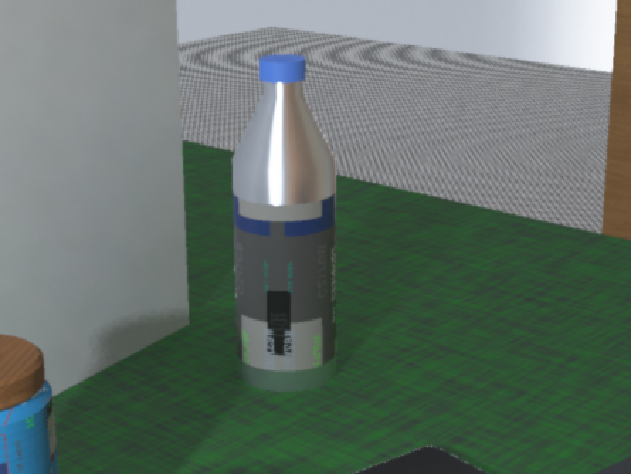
Input: What's the camera depth reading for the spot at pixel 443,464 (centimetres)? A rough figure will do. Tell me briefly.
Output: It's roughly 78cm from the lens.
Input: Tell me the distance from the viewpoint to the spot at pixel 68,156. (Unit: centimetres) A rough figure will do. Tell me briefly.
Output: 87cm.
Input: Calculate the distance from the spot at pixel 238,423 to the spot at pixel 0,294. (Unit: centimetres) A rough figure will do. Tell me briefly.
Output: They're about 17cm apart.
Input: What's the z-distance of the spot at pixel 16,20 from the camera (centimetres)? A rough figure will do. Tell me briefly.
Output: It's roughly 81cm from the lens.
Input: Could you check if the spot at pixel 238,423 is closer to the camera than 180cm? Answer yes or no.
Output: yes
Input: Estimate, in the real 3D scene, the distance from the spot at pixel 443,464 to the spot at pixel 90,312. (Unit: centimetres) A rough figure will do. Tell me briefly.
Output: Straight line: 28cm.
Input: How distant is the spot at pixel 80,366 from the spot at pixel 16,20 (centimetres)? A rough figure will do. Tell me briefly.
Output: I get 24cm.
Input: Depth reading at the spot at pixel 0,294 (centimetres)? A rough figure will do. Tell me briefly.
Output: 84cm from the camera.
